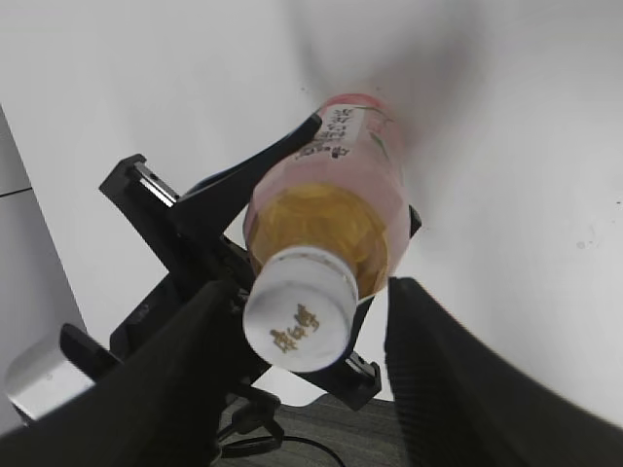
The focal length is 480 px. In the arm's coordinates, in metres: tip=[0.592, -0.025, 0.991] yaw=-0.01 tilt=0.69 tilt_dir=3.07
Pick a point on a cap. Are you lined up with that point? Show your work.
Cap: pixel (299, 309)
Going straight down, the gripper lands at: (341, 292)
Offset right in the picture ≈ -0.008 m
Offset up in the picture ≈ -0.004 m
Picture right, in the arm's axes = (cos(yaw), sin(yaw)) = (cos(-0.01), sin(-0.01)) = (1.000, -0.010)
Picture up, in the arm's axes = (-sin(yaw), cos(yaw)) = (0.010, 1.000)
Move = offset right * picture right + offset up * picture up = -0.008 * (1.000, -0.010) + (-0.004) * (0.010, 1.000) = (-0.008, -0.004) m
New position = tip + move = (0.592, -0.025) + (-0.008, -0.004) = (0.584, -0.029) m
Length of the move = sqrt((-0.008)^2 + (-0.004)^2) = 0.009 m
Lined up (within 0.02 m)? 0.009 < 0.02, so yes
